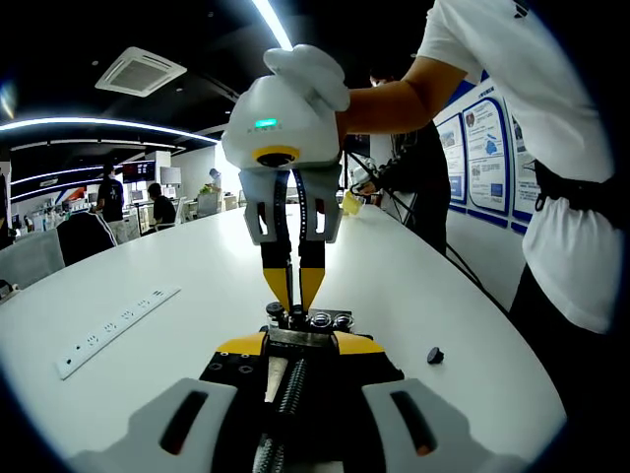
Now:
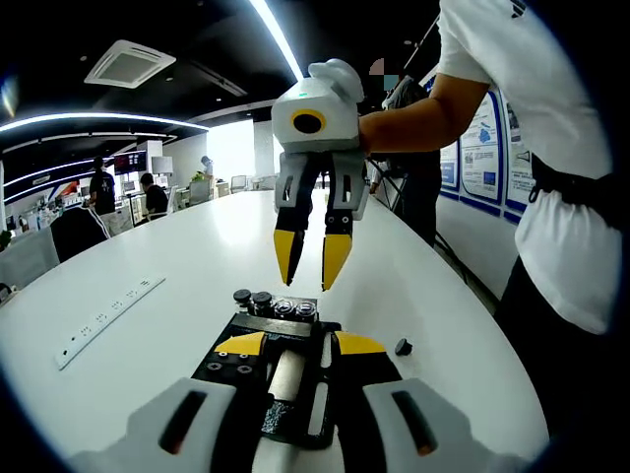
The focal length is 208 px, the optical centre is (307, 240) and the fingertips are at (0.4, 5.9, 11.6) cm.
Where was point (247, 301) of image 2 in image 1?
[280, 314]
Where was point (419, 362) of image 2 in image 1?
[447, 369]
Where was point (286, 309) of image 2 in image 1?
[323, 322]
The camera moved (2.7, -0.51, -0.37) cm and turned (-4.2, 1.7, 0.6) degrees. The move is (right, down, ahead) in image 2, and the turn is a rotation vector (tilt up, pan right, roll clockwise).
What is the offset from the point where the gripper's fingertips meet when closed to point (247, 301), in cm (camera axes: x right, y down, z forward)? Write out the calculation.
In image 1: (280, 314)
Lens distortion: small
Without the rotation = (280, 314) rotated by (4.2, -1.7, -0.6) degrees = (275, 298)
Disparity in x = 275 - 247 = 28 px
Pixels from centre = 275 - 307 = -32 px
Depth = (focal length * move right - pixels from centre * move ahead) / disparity = (208 * 2.7 - (-32) * (-0.37)) / 28 = (561.6 - 11.84) / 28 = 549.76 / 28 = 19.6 cm
Right of the camera: about -6.0 cm
Down from the camera: about 6.0 cm
Offset = (right, down, depth) - fingertips = (-6.0, 6.0, 19.6) - (0.4, 5.9, 11.6) = (-6.4, 0.1, 8.0) cm
Between the fingers? no
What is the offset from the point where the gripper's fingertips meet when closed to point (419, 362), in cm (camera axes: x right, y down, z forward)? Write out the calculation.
In image 1: (447, 369)
Lens distortion: too large to triangulate
Depth by eye: about 17.0 cm
Right of the camera: about 11.8 cm
Down from the camera: about 12.9 cm
Offset = (right, down, depth) - fingertips = (11.8, 12.9, 17.0) - (0.4, 5.9, 11.6) = (11.4, 7.0, 5.4) cm
Between the fingers? no
